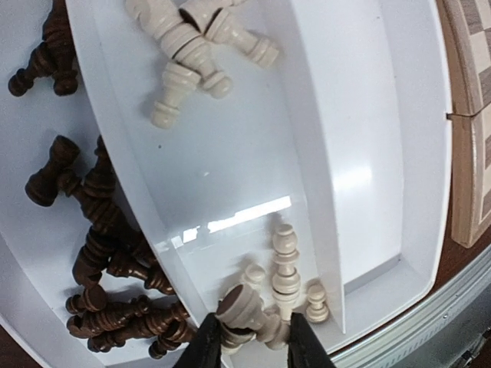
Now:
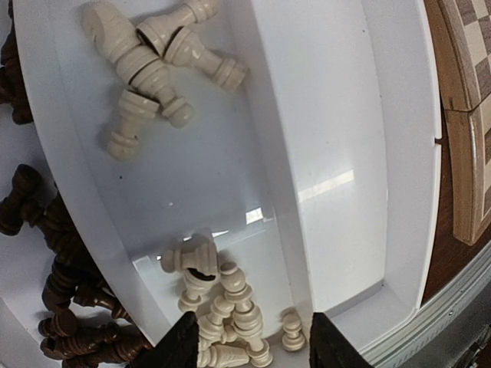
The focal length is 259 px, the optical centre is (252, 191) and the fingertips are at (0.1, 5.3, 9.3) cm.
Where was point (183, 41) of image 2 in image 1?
[224, 20]
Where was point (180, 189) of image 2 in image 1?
[216, 159]
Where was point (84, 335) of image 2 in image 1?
[114, 309]
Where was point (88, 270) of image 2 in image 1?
[123, 240]
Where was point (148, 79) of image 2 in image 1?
[191, 53]
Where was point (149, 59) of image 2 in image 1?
[192, 35]
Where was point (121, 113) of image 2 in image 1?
[165, 84]
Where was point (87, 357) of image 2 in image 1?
[116, 333]
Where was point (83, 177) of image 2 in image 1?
[124, 145]
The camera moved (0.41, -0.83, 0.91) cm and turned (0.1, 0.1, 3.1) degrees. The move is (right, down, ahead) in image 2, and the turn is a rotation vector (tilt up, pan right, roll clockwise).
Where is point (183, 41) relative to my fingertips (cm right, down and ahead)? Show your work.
Same point in image 1: (224, 20)
Lens distortion: too large to triangulate
Estimated depth ≈ 8.3 cm
Right of the camera ≈ -2.6 cm
Down from the camera ≈ -5.6 cm
Offset = (right, down, depth) − fingertips = (-2.6, -5.6, 8.3) − (0.1, 5.3, 9.3) = (-2.7, -10.9, -1.0) cm
Between the fingers? no
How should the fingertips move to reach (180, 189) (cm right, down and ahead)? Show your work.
Same point in image 1: (216, 159)
Lens distortion: too large to triangulate
Estimated depth ≈ 11.4 cm
Right of the camera = (x − centre x) × depth ÷ focal length = (180 − 252) × 11.4 ÷ 259 = -3.2 cm
Down from the camera = (y − centre y) × depth ÷ focal length = (189 − 191) × 11.4 ÷ 259 = -0.1 cm
Offset = (right, down, depth) − fingertips = (-3.2, -0.1, 11.4) − (0.1, 5.3, 9.3) = (-3.3, -5.4, 2.1) cm
Between the fingers? no
